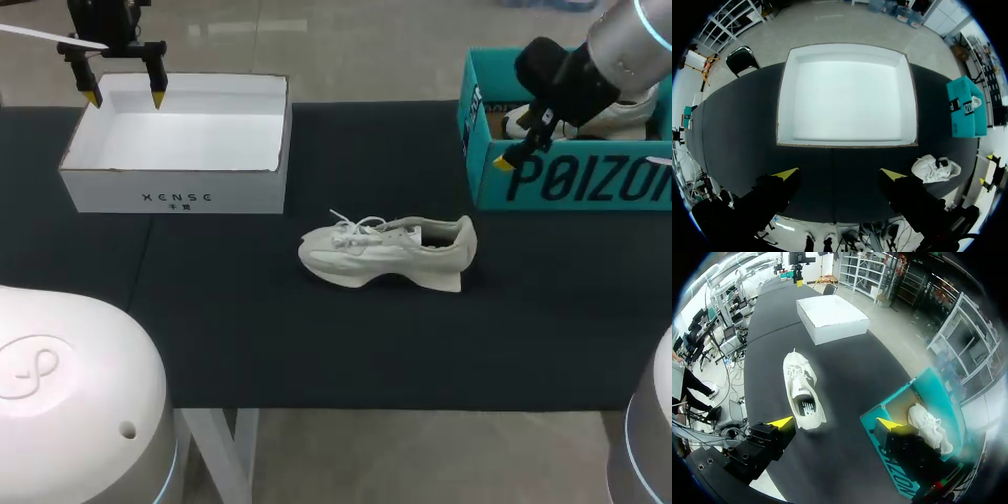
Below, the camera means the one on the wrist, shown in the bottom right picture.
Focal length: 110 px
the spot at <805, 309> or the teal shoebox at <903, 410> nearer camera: the teal shoebox at <903, 410>
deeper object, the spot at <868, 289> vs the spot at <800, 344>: the spot at <868, 289>
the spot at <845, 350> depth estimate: 19 inches
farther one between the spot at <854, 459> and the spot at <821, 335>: the spot at <821, 335>
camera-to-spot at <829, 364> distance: 17 inches
